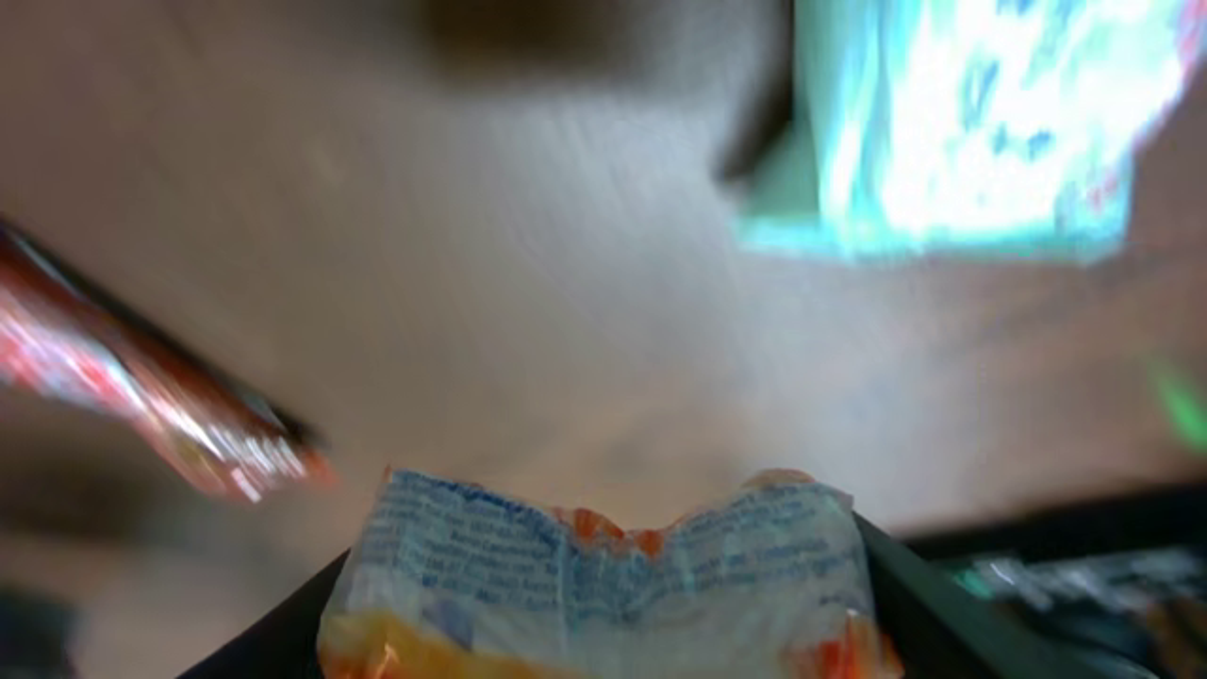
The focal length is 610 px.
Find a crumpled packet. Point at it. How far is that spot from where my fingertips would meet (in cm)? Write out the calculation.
Where the fingertips would meet: at (596, 561), depth ≈ 9.5 cm
Crumpled packet: at (604, 578), depth ≈ 7.5 cm
Forward = object depth - fingertip depth = 7.5 - 9.5 = -2.0 cm
Right of the fingertips ≈ 0.1 cm
Down from the fingertips ≈ -0.5 cm
Total distance = sqrt(forward^2 + right^2 + down^2) = sqrt((-2.0)^2 + 0.1^2 + (-0.5)^2) = 2.1 cm
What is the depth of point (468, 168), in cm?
14.3
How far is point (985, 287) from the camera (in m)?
0.180
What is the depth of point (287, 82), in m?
0.125
